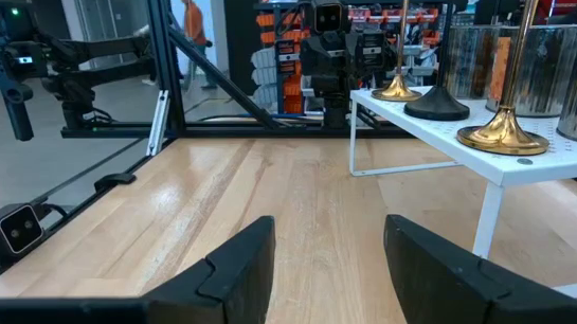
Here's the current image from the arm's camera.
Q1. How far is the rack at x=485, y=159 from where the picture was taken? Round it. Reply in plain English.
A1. Somewhere near 10 inches.

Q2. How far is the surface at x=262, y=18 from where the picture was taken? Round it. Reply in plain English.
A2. Somewhere near 107 inches.

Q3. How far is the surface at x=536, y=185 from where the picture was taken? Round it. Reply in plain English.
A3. Somewhere near 20 inches.

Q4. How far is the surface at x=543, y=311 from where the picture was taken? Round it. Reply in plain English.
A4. Somewhere near 2 inches.

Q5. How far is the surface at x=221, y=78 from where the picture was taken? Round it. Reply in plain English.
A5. Somewhere near 29 inches.

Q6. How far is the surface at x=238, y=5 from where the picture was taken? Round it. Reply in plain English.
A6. Somewhere near 145 inches.

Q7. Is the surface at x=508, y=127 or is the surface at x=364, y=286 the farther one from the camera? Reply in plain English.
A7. That would be the surface at x=364, y=286.

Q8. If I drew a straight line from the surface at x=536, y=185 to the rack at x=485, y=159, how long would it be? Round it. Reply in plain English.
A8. That's roughly 14 inches.

